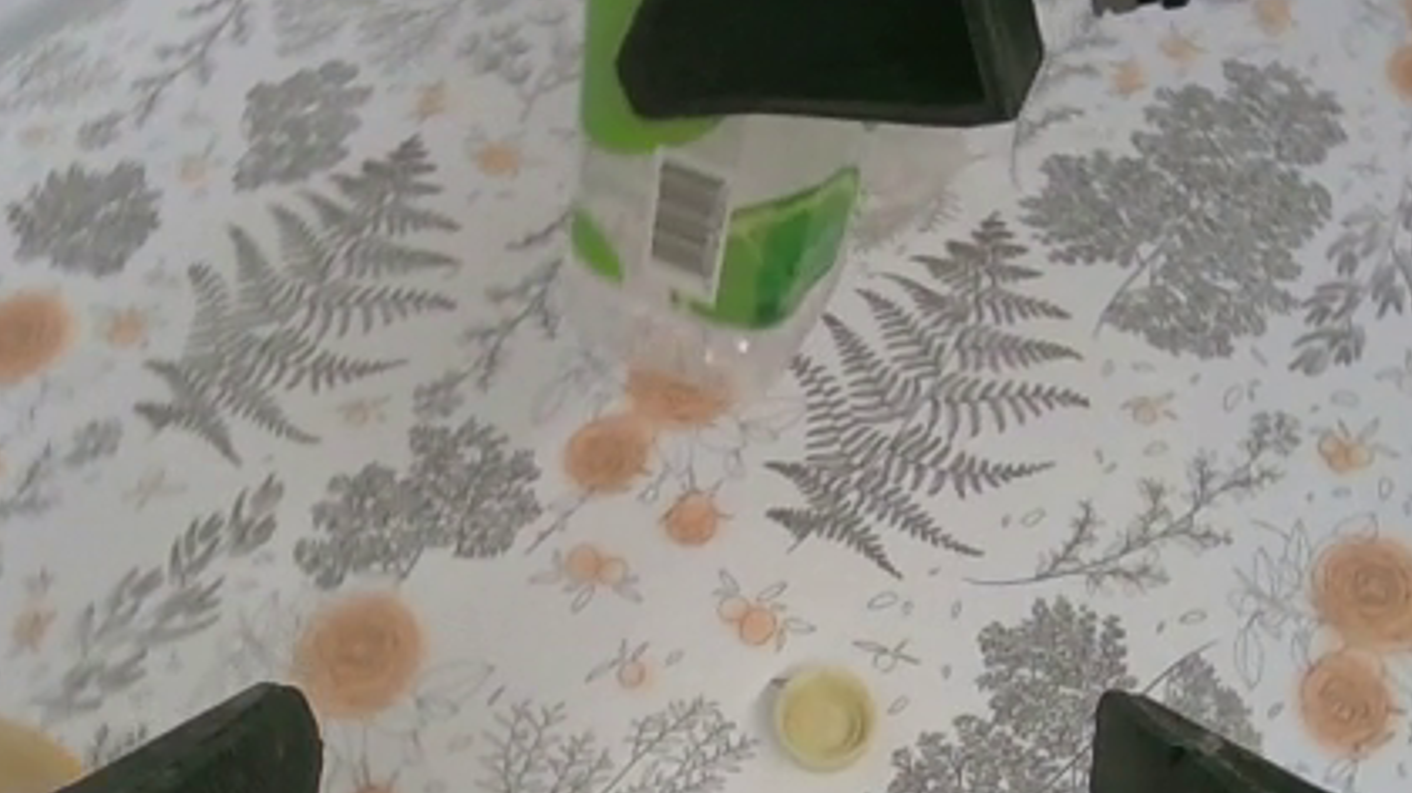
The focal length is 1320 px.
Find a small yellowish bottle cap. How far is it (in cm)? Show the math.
Location: (821, 703)
Edge pixels: (825, 666), (825, 771)
Apparent size = 771 - 666 = 105 px
True size ≈ 3.3 cm
Distance = focal length × true size / apparent size = 1320 × 3.3 / 105 = 41.5 cm
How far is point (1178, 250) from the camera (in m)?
0.487
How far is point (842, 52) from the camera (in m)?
0.212
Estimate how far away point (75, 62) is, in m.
0.556
